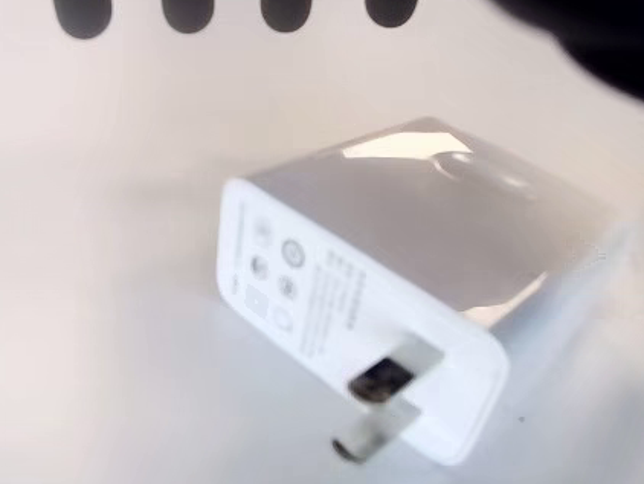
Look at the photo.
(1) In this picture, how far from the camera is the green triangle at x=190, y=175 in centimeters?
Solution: No green triangle in this image
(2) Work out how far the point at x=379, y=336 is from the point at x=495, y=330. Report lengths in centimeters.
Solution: 2.0
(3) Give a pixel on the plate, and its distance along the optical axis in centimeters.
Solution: Not in frame
